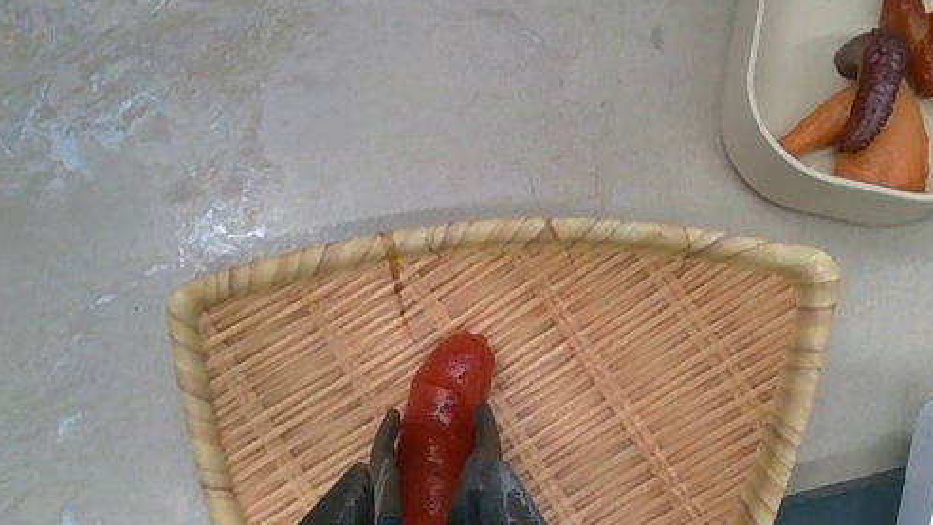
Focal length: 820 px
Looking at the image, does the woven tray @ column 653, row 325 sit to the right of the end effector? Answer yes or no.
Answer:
yes
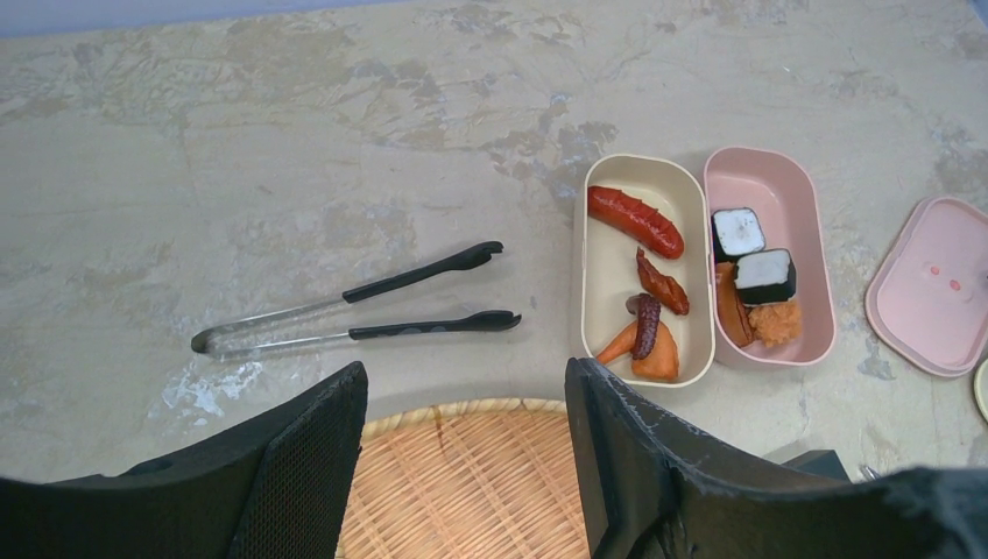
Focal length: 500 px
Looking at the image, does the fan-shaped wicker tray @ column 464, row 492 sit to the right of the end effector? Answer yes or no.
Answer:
no
